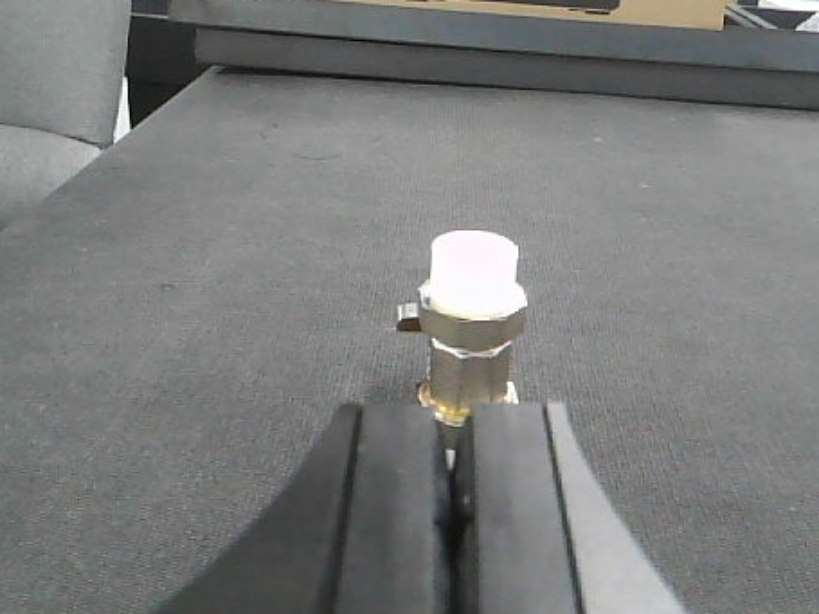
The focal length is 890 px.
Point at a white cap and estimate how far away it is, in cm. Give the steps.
Pixel: (474, 285)
Edge pixels: (431, 274), (515, 274)
Size in the image = 515 − 431 = 84 px
Real size ≈ 3.0 cm
Depth = focal length × real size ÷ size in the image = 890 × 3.0 ÷ 84 = 31.8 cm
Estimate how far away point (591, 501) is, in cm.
8.9
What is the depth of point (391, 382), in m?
0.396
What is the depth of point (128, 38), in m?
1.139
